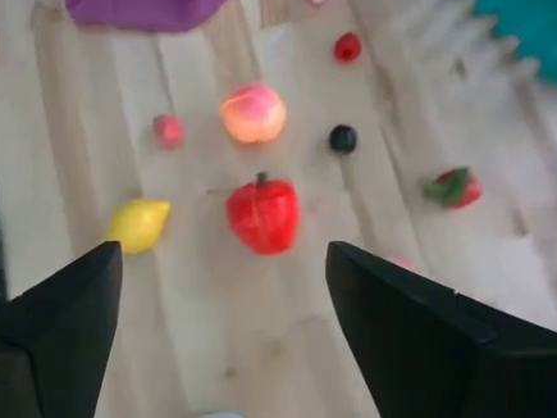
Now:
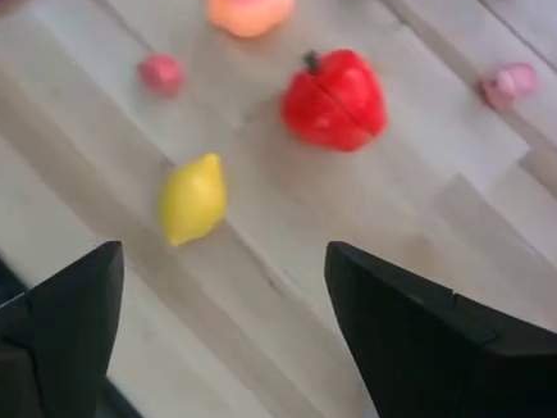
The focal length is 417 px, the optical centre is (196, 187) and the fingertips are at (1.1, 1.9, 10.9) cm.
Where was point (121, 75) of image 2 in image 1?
[143, 117]
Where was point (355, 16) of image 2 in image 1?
[318, 167]
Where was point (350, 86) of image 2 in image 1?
[276, 209]
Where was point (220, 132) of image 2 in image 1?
[186, 191]
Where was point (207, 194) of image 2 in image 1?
[147, 226]
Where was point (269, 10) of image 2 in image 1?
[256, 131]
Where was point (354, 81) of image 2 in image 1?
[280, 206]
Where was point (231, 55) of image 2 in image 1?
[221, 145]
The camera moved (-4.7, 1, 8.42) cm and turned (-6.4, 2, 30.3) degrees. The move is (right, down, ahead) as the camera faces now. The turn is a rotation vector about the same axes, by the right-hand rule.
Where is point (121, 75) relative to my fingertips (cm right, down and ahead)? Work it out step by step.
Match in image 1: (143, 117)
Lens distortion: small
Without the rotation = (143, 117) rotated by (6.4, -2, -30.3) degrees = (86, 111)
Parallax in y = 111 - 75 = 36 px
Pixels from centre = 111 - 187 = -76 px
Depth = (focal length · move down - pixels from centre · move ahead) / parallax = (417 · 1 - (-76) · 8.42) / 36 = (417 - (-639.92)) / 36 = 1056.92 / 36 = 29.4 cm
Right of the camera ≈ -5.4 cm
Down from the camera ≈ -8.0 cm
Offset = (right, down, depth) - fingertips = (-5.4, -8.0, 29.4) - (1.1, 1.9, 10.9) = (-6.5, -9.9, 18.5) cm
Between the fingers? no
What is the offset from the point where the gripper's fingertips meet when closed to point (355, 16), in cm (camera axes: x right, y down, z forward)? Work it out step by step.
Match in image 1: (318, 167)
Lens distortion: small
Without the rotation = (318, 167) rotated by (6.4, -2, -30.3) degrees = (266, 66)
Parallax in x = 266 - 355 = -89 px
Pixels from centre = 266 - 196 = 70 px
Depth = (focal length · move right - pixels from centre · move ahead) / parallax = (417 · (-4.7) - 70 · 8.42) / (-89) = (-1959.9 - 589.4) / (-89) = -2549.3 / (-89) = 28.6 cm
Right of the camera = (x - centre x) · depth / focal length = (355 - 196) · 28.6 / 417 = 10.9 cm
Down from the camera = (y - centre y) · depth / focal length = (16 - 187) · 28.6 / 417 = -11.7 cm
Offset = (right, down, depth) - fingertips = (10.9, -11.7, 28.6) - (1.1, 1.9, 10.9) = (9.8, -13.6, 17.7) cm
Between the fingers? no
